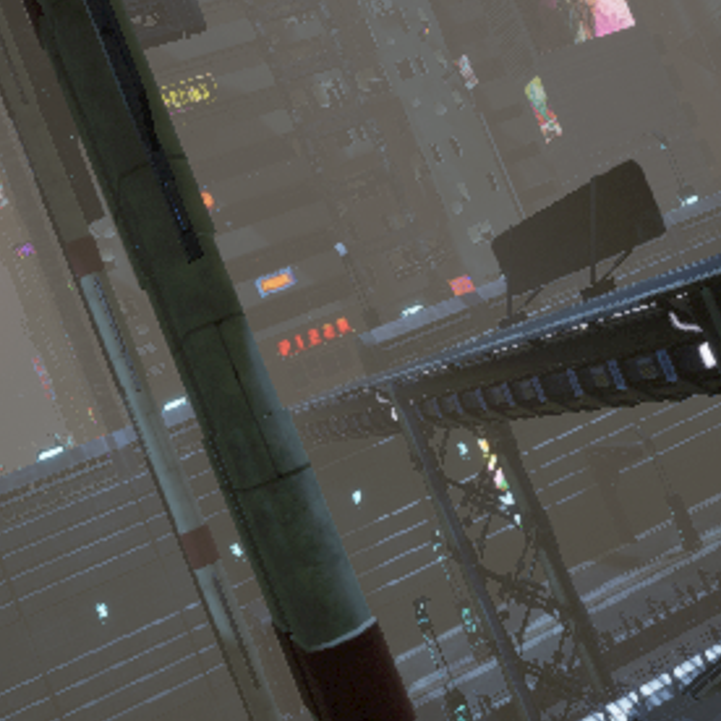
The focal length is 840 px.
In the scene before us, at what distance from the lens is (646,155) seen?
59.1m

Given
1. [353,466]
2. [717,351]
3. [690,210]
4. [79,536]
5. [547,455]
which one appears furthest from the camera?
[690,210]

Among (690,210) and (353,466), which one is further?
(690,210)

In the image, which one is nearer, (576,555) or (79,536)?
(79,536)

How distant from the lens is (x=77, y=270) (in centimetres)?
2347

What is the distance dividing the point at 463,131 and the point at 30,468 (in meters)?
36.3

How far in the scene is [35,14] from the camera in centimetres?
985

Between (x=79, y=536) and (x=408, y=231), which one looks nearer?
(x=79, y=536)

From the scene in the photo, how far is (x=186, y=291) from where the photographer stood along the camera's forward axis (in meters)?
8.68

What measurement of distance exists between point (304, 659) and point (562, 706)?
21822 mm

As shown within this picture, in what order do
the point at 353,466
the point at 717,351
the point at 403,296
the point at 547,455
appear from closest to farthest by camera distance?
the point at 717,351, the point at 353,466, the point at 547,455, the point at 403,296

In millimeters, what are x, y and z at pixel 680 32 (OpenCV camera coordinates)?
(29630, -30962, 82237)

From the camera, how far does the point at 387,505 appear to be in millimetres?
38785

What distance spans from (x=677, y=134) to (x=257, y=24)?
29.9 m

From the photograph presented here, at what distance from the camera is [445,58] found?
2246 inches

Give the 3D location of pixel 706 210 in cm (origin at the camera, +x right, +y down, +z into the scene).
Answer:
(1817, -805, 4678)

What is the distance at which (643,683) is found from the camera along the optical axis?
26.1m

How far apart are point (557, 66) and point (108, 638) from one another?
45904mm

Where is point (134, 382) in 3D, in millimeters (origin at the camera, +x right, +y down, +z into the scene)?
(-6517, 620, 23262)

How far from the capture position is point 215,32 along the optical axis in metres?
49.1

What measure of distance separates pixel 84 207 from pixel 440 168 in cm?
3501

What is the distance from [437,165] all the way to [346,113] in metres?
7.38

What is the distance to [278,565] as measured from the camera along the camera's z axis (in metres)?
8.67
